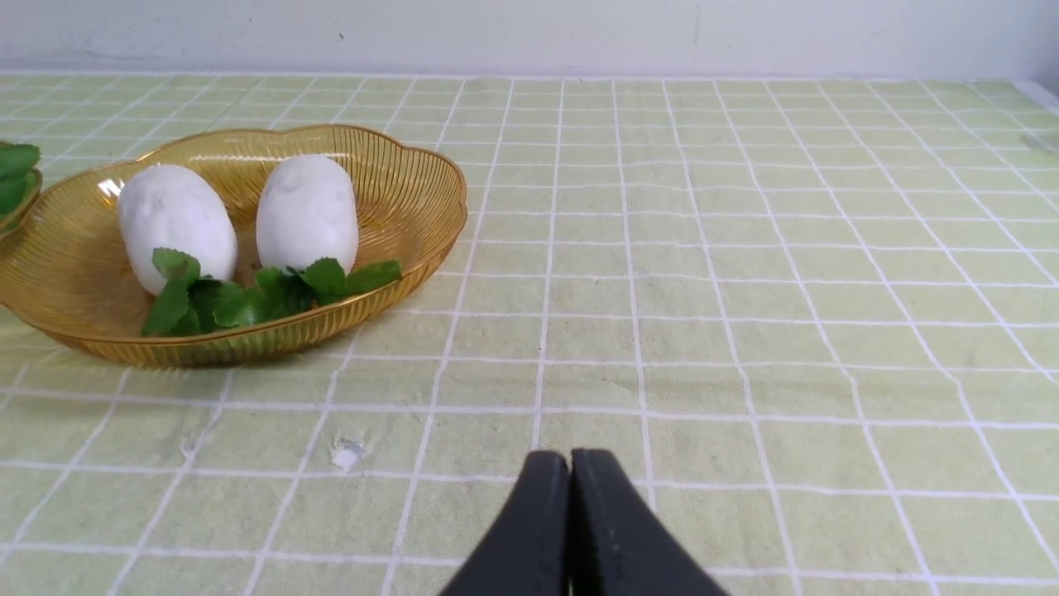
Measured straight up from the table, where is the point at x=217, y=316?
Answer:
3.0 cm
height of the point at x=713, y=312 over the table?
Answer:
0.0 cm
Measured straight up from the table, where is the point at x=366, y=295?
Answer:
3.4 cm
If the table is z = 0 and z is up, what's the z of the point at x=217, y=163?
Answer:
2.3 cm
